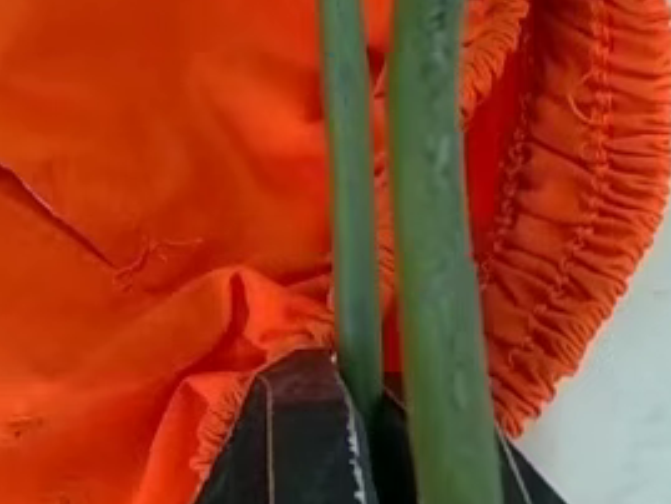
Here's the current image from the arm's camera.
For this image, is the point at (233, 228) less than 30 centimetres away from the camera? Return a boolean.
True
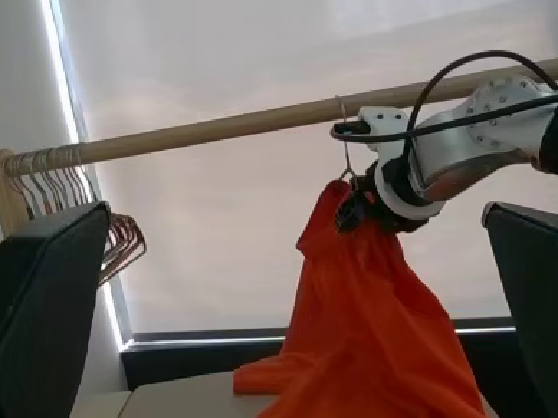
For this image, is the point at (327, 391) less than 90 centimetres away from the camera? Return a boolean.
True
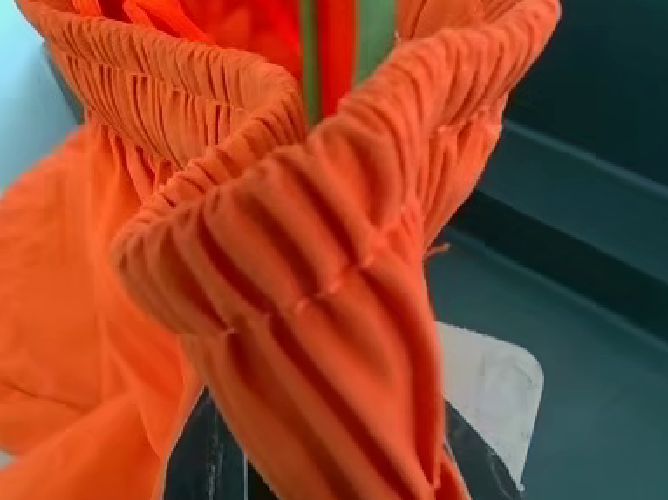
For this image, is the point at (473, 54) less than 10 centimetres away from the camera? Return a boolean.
True
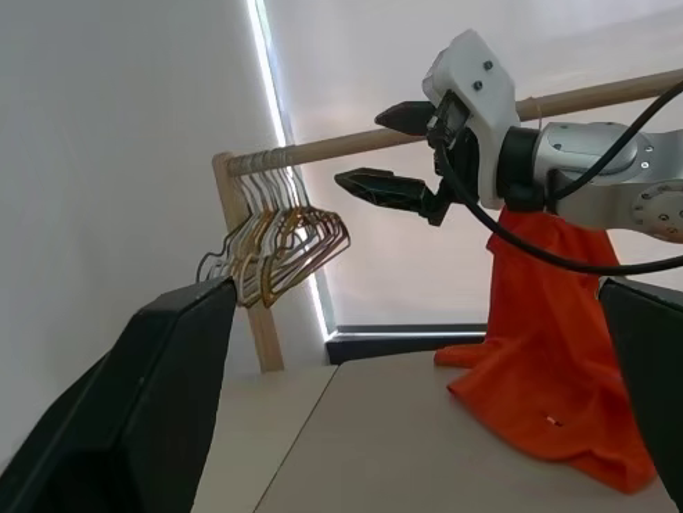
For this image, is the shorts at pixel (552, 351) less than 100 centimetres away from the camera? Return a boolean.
True
